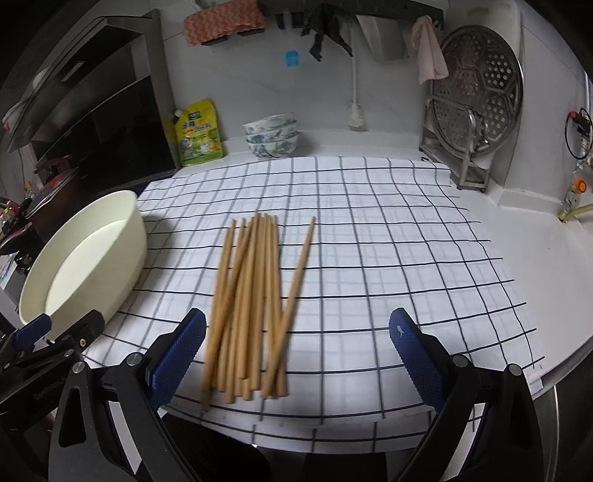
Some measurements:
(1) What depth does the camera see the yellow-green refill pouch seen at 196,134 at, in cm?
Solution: 51.1
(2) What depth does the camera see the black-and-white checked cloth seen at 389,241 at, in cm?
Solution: 27.3
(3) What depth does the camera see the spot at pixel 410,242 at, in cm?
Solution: 26.8
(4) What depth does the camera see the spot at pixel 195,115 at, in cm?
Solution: 48.8
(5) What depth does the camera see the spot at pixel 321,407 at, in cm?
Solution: 14.8
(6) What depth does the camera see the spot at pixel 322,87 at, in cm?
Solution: 44.3
